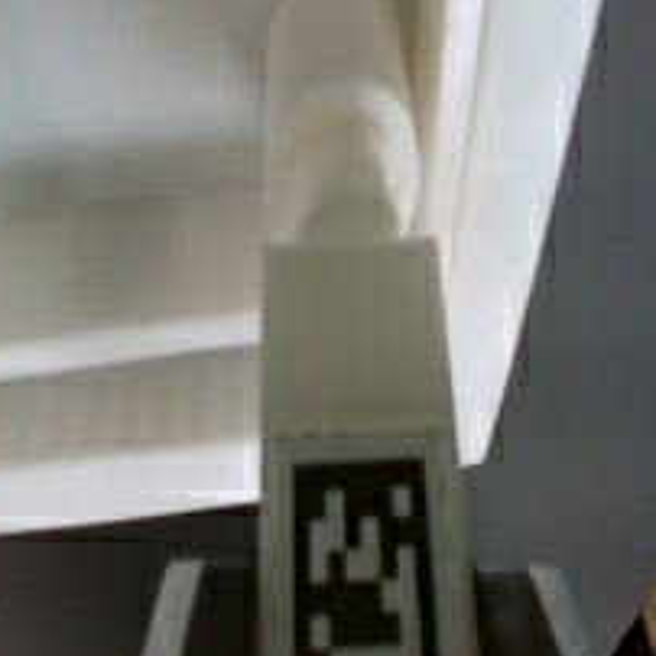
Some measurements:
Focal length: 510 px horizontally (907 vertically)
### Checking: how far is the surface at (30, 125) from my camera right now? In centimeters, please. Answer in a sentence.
The surface at (30, 125) sits 12.9 centimeters from the camera.

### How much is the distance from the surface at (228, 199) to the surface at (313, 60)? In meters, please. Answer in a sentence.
The surface at (228, 199) and the surface at (313, 60) sit about 0.050 meters from each other.

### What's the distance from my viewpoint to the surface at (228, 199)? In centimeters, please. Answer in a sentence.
The distance between the lens and the surface at (228, 199) is 14.2 centimeters.

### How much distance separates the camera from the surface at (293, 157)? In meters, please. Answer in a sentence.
Seen from the camera, the surface at (293, 157) lies at a depth of 0.091 meters.

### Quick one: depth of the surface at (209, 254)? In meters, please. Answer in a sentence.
The surface at (209, 254) lies at roughly 0.134 meters from the camera.

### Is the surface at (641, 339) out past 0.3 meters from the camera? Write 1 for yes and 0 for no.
0

